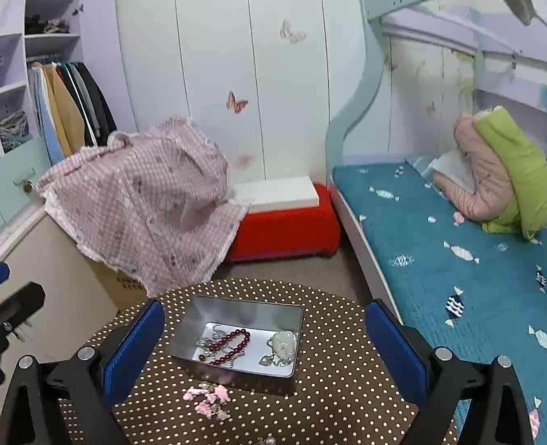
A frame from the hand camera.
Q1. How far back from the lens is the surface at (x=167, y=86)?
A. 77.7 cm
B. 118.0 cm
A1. B.

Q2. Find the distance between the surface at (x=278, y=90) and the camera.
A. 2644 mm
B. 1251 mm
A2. B.

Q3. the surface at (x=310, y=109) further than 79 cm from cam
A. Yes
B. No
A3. A.

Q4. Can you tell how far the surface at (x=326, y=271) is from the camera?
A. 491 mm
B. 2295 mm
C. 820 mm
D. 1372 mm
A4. D.

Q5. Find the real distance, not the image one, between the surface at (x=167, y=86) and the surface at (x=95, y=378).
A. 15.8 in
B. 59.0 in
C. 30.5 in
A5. B.

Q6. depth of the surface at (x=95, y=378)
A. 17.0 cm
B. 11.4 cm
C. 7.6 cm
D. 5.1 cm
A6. D.

